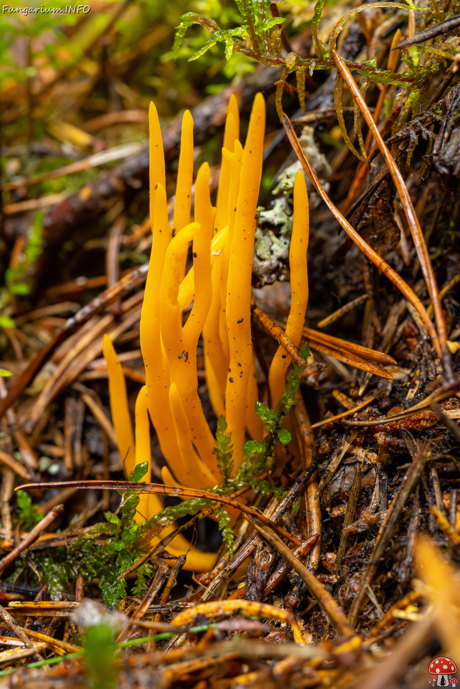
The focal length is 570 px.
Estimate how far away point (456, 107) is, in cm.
7.2
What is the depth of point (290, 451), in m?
0.086
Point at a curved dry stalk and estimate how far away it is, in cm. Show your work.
Position in the image: (159, 491)
Edges: (14, 489), (298, 539)
Apparent span = sqrt((298 - 14)**2 + (539 - 489)**2) = 288 px
Actual span ~ 3.9 cm
Distance from the camera = focal length * actual span / apparent span = 570 * 3.9 / 288 = 7.7 cm
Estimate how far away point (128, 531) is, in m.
0.077
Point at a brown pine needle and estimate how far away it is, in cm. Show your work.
Position in the image: (358, 238)
Edges: (282, 116), (439, 356)
Apparent span = sqrt((439 - 282)**2 + (356 - 116)**2) = 287 px
Actual span ~ 3.8 cm
Distance from the camera = focal length * actual span / apparent span = 570 * 3.8 / 287 = 7.5 cm
